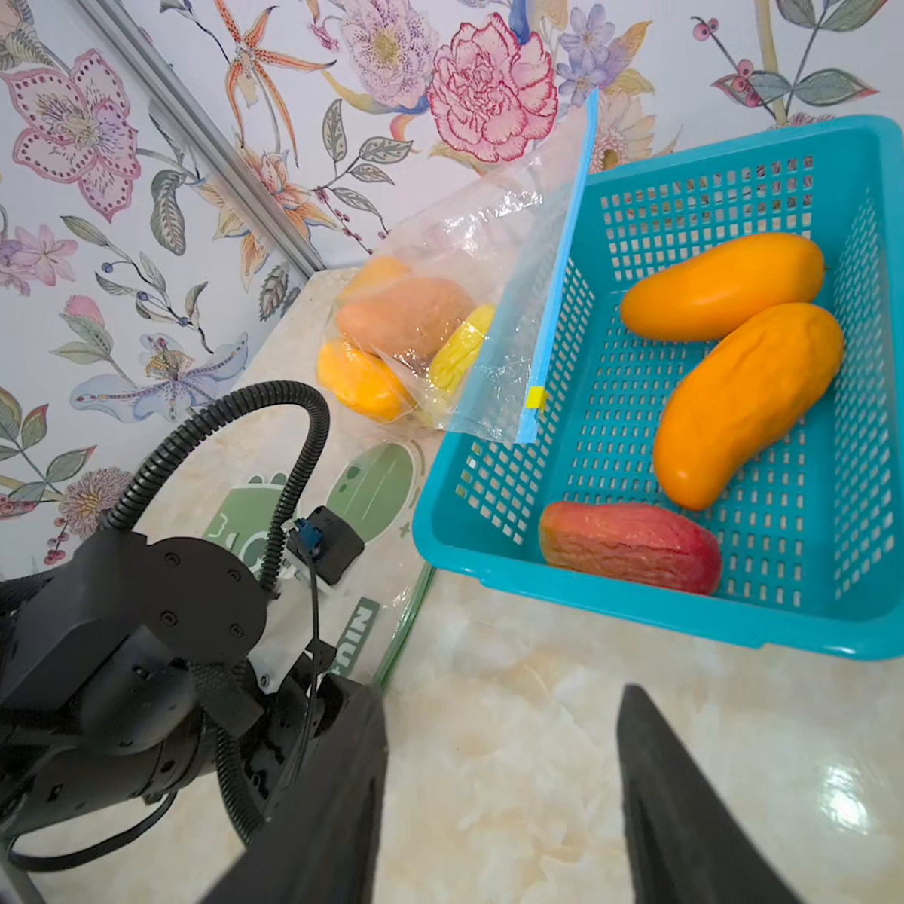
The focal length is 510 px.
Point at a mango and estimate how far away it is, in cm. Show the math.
Pixel: (627, 541)
Edges: (540, 524), (722, 558)
Apparent size = √((722 − 540)² + (558 − 524)²) = 185 px
Physical size ≈ 11.6 cm
Depth = focal length × physical size ÷ apparent size = 510 × 11.6 ÷ 185 = 32.0 cm
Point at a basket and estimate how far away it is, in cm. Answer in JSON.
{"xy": [829, 525], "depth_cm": 31.1}
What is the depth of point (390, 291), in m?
0.443
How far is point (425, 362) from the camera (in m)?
0.437
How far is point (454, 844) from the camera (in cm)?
30.9
